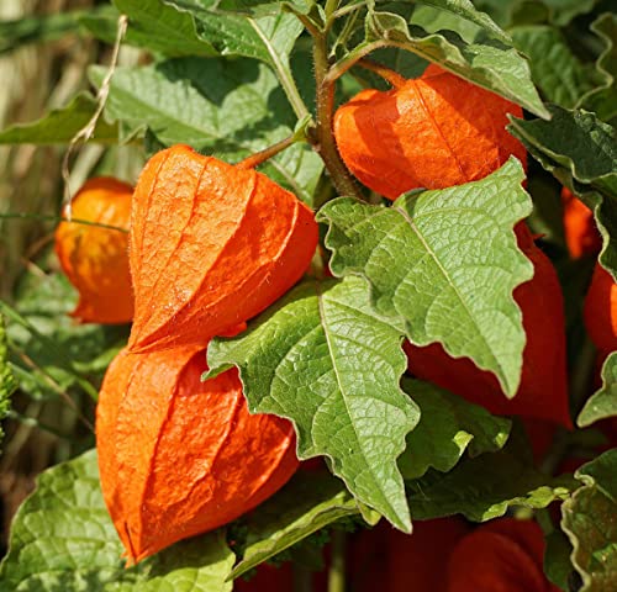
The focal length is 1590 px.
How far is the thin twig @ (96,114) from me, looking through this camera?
41.0 cm
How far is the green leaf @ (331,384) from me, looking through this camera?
35.0 cm
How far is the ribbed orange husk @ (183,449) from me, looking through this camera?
35.9 cm
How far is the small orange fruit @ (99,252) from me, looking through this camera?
42.9 cm
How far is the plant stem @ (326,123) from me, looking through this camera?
36.7 cm
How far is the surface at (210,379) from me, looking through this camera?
36.2 cm
